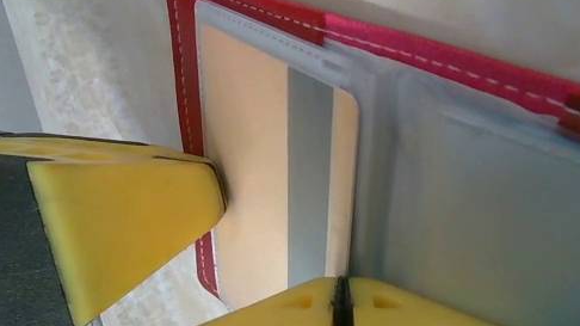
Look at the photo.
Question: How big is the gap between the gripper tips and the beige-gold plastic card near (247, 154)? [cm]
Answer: That's about 4.2 centimeters.

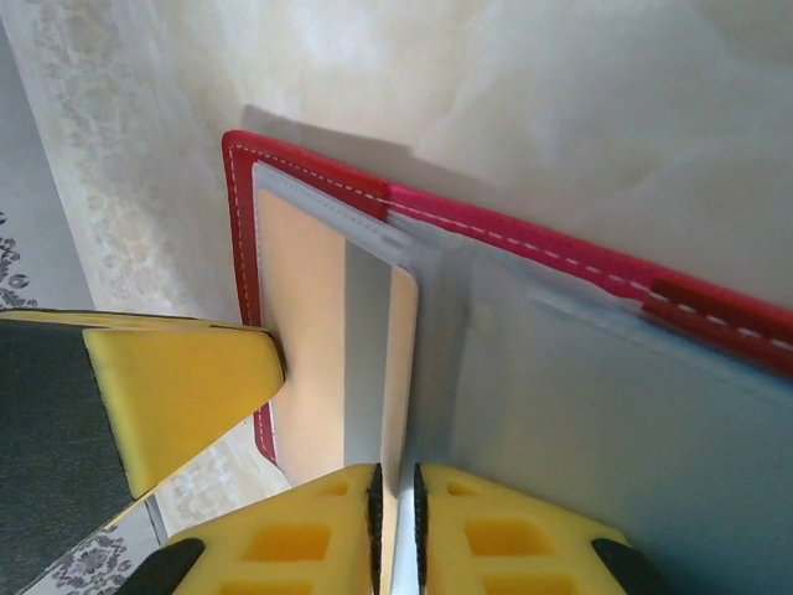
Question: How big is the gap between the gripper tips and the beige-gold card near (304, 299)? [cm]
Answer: That's about 4.6 centimeters.

